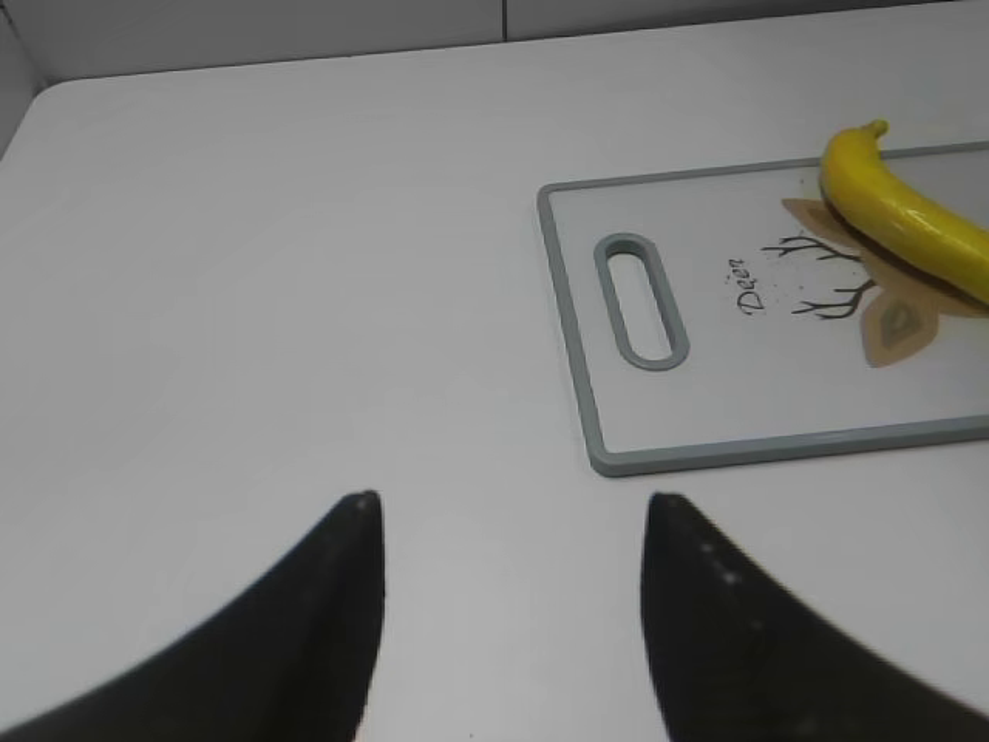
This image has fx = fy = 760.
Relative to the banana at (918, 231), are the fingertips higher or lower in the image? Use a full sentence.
The fingertips are lower in the image.

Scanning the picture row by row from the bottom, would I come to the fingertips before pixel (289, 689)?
No.

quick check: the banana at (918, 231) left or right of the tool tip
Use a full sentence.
Horizontally, the banana at (918, 231) is offset from the gripper to the right.

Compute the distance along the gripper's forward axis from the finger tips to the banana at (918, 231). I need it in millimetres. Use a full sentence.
Along where the gripper points, the separation between its tips and the banana at (918, 231) is 330 millimetres.

